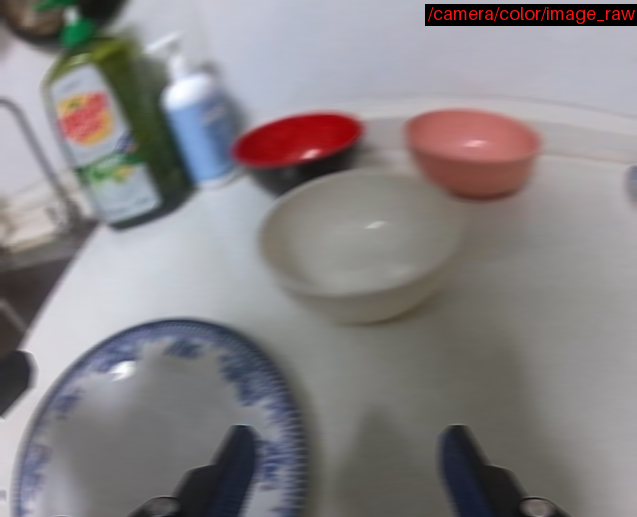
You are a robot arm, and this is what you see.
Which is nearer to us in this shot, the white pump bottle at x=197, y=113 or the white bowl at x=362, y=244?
the white bowl
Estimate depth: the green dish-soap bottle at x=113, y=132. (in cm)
33.1 centimetres
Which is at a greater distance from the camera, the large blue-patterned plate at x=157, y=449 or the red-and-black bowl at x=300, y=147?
the red-and-black bowl
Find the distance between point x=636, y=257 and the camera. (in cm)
24.4 centimetres
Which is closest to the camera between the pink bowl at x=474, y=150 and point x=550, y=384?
point x=550, y=384
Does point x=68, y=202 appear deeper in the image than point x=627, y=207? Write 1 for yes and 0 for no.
1
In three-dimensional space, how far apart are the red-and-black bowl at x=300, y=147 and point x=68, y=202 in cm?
31.5 centimetres
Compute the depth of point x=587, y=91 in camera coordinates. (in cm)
33.6 centimetres
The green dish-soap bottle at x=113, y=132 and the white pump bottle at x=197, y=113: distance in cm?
8.8 centimetres
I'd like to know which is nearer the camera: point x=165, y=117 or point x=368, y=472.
point x=368, y=472
